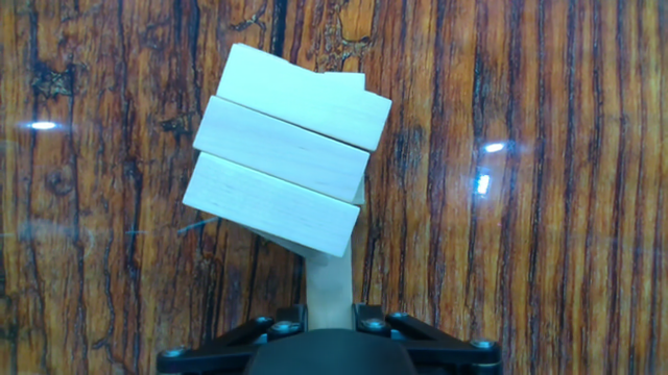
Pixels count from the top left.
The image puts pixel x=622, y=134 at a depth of 12.4 in.
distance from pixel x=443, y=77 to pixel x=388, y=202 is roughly 3.5 in
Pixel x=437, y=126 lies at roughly 12.0 in from the camera.
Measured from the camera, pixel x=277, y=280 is 11.8 in away.
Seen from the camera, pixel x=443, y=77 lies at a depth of 12.0 in.
